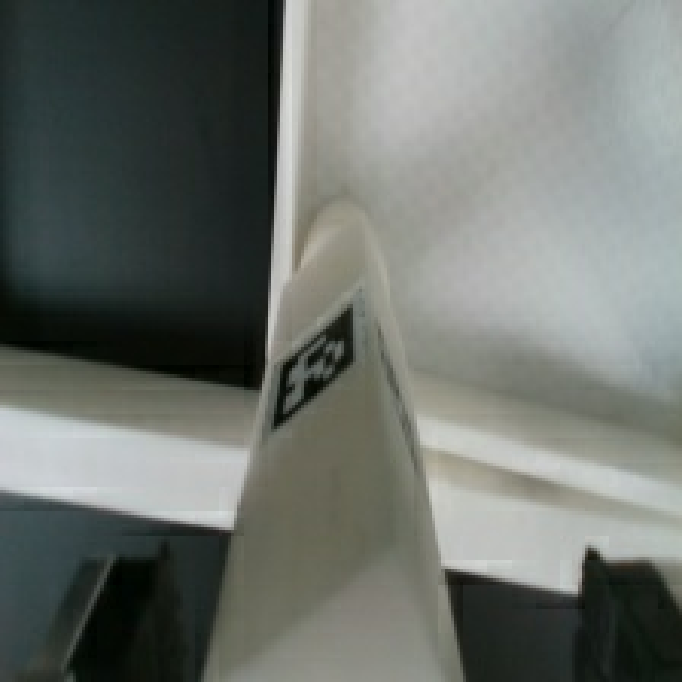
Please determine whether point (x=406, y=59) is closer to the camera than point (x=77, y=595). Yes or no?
No.
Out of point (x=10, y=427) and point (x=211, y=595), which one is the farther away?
Point (x=211, y=595).
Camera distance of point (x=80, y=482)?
180 mm.
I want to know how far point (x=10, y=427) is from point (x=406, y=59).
164 mm.
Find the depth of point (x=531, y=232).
190 mm.
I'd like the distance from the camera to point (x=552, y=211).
188 mm.
